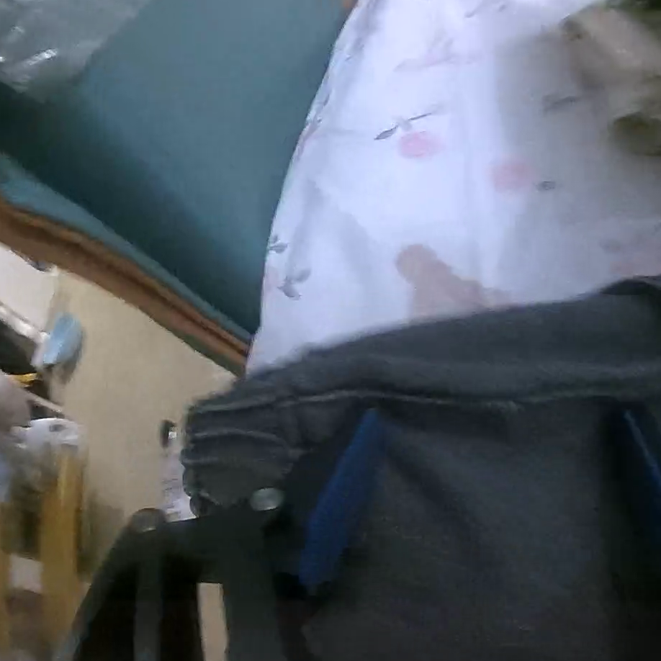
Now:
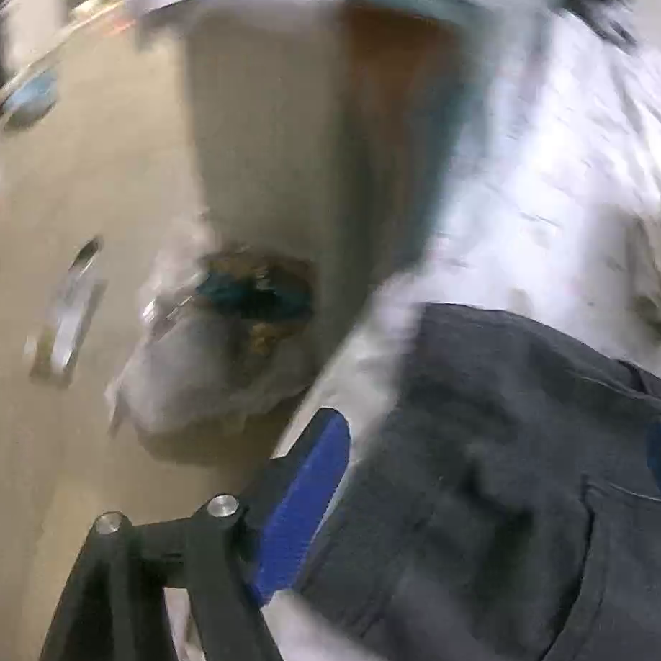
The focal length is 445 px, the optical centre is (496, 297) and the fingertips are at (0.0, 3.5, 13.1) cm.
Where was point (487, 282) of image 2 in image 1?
[351, 270]
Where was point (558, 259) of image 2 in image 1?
[463, 153]
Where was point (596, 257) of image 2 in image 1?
[528, 110]
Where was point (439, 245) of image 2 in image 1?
[267, 265]
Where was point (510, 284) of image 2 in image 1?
[391, 250]
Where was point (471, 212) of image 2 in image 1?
[303, 188]
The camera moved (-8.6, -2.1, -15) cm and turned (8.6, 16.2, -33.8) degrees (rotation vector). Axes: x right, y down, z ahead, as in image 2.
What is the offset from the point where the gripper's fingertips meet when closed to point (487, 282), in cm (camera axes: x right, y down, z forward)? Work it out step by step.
In image 1: (351, 270)
Lens distortion: small
With the camera's turn undone = (351, 270) rotated by (-8.6, -16.2, 33.8) degrees = (231, 209)
Shift in x = 231 - 487 = -256 px
Pixels from centre = 231 - 496 = -265 px
Depth = (focal length · move right - pixels from centre · move ahead) / shift = (445 · (-8.6) - (-265) · (-15)) / (-256) = (-3827 - 3975) / (-256) = -7802 / (-256) = 30.5 cm
Right of the camera = (x - centre x) · depth / focal length = (487 - 496) · 30.5 / 445 = -0.6 cm
Down from the camera = (y - centre y) · depth / focal length = (282 - 297) · 30.5 / 445 = -1.0 cm
Offset = (right, down, depth) - fingertips = (-0.6, -1.0, 30.5) - (0.0, 3.5, 13.1) = (-0.6, -4.5, 17.4) cm
Is that point where the fingertips would close? no
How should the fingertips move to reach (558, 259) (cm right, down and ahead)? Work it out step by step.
In image 1: (463, 153)
Lens distortion: small
With the camera's turn undone = (463, 153) rotated by (-8.6, -16.2, 33.8) degrees = (410, 187)
Shift in x = 410 - 558 = -148 px
Pixels from centre = 410 - 496 = -86 px
Depth = (focal length · move right - pixels from centre · move ahead) / shift = (445 · (-8.6) - (-86) · (-15)) / (-148) = (-3827 - 1290) / (-148) = -5117 / (-148) = 34.6 cm
Right of the camera = (x - centre x) · depth / focal length = (558 - 496) · 34.6 / 445 = 4.8 cm
Down from the camera = (y - centre y) · depth / focal length = (259 - 297) · 34.6 / 445 = -3.0 cm
Offset = (right, down, depth) - fingertips = (4.8, -3.0, 34.6) - (0.0, 3.5, 13.1) = (4.8, -6.5, 21.5) cm
Is that point where the fingertips would close? no
